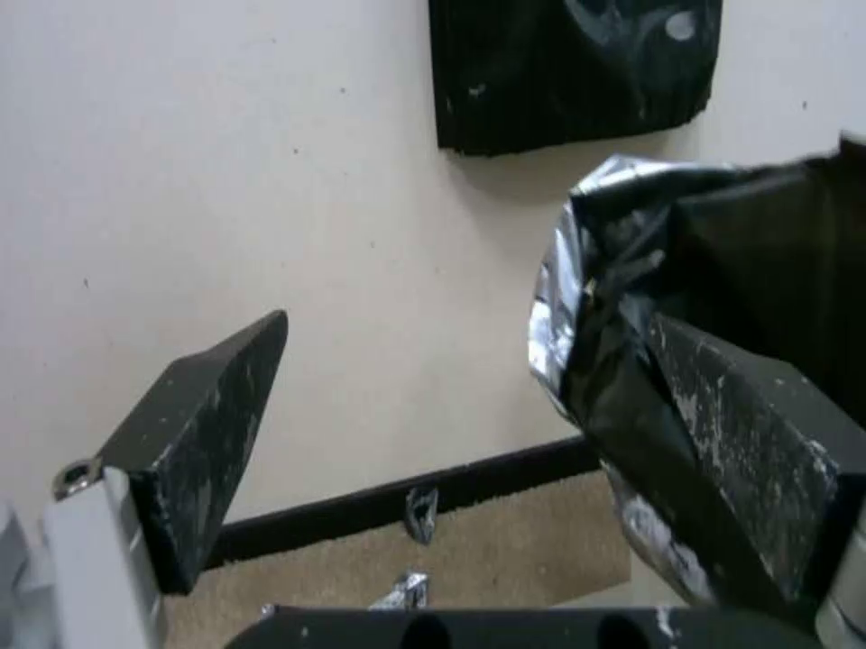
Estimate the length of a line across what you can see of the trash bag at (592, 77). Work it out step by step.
Real span ≈ 30.1 cm
Edges: (433, 77), (712, 77)
Apparent span = 712 − 433 = 279 px
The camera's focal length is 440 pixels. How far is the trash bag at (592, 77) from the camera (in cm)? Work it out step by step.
Depth = focal length × real span / apparent span = 440 × 30.1 / 279 = 47.5 cm
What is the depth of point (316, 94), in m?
0.47
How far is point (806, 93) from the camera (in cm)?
53.9
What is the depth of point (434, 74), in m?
0.47
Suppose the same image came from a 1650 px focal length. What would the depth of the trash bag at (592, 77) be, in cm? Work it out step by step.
Depth = focal length × real span / apparent span = 1650 × 30.1 / 279 = 178.0 cm
